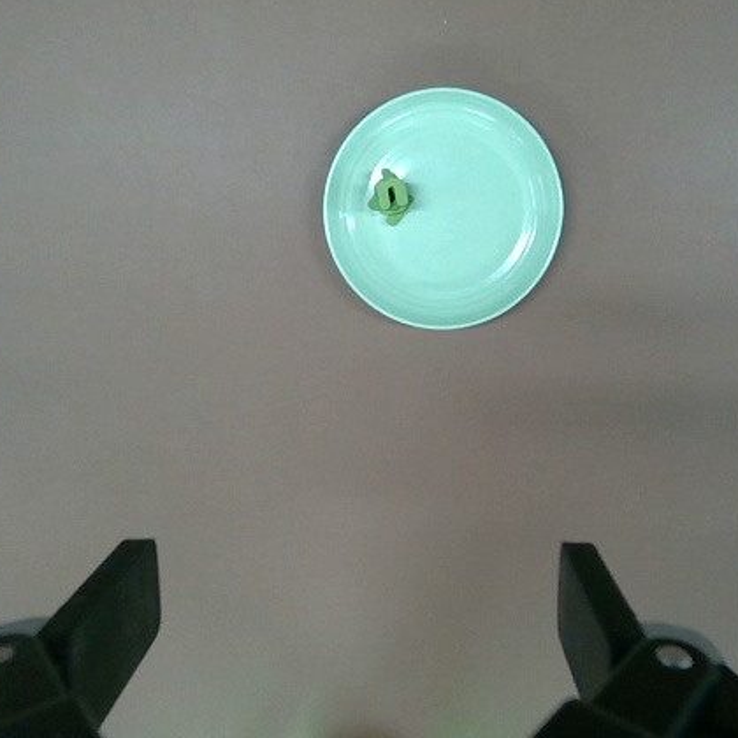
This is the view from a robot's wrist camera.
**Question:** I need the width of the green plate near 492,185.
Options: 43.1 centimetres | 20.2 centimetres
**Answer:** 20.2 centimetres

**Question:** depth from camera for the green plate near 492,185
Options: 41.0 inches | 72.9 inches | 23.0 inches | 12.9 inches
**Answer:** 23.0 inches

